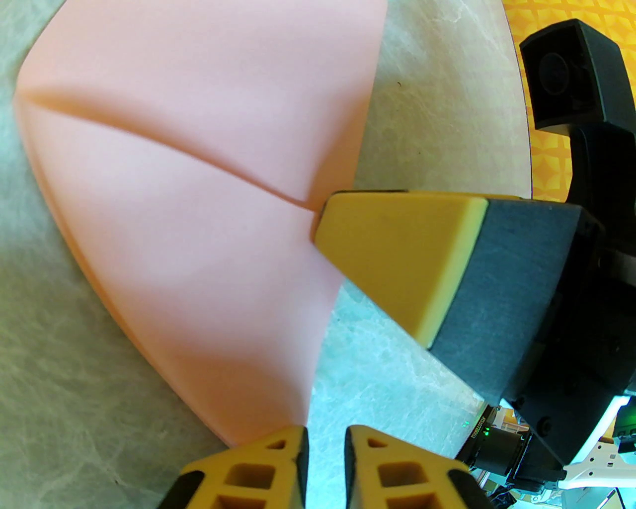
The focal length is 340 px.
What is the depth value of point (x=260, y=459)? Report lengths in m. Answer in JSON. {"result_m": 0.068}
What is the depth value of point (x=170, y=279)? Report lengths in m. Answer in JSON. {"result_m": 0.065}
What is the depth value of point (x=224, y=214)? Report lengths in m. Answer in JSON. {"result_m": 0.073}
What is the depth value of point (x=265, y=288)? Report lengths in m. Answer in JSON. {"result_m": 0.084}
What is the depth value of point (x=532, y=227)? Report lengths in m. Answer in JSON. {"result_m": 0.065}
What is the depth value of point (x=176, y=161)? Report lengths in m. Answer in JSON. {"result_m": 0.062}
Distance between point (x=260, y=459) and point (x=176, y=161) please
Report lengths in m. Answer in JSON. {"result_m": 0.069}
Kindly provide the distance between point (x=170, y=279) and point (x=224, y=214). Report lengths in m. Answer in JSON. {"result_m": 0.019}
